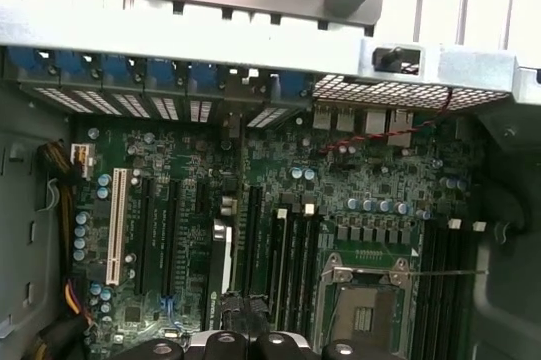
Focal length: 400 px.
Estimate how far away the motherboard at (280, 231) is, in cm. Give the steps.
Real span: about 30.4 cm
Endpoints: (74, 234), (471, 230)
Apparent span = sqrt((471 - 74)^2 + (234 - 230)^2) = 397 px
Distance = focal length * real span / apparent span = 400 * 30.4 / 397 = 30.6 cm
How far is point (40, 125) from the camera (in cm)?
24.1
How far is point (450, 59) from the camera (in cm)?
15.8
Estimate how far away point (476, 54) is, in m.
0.158
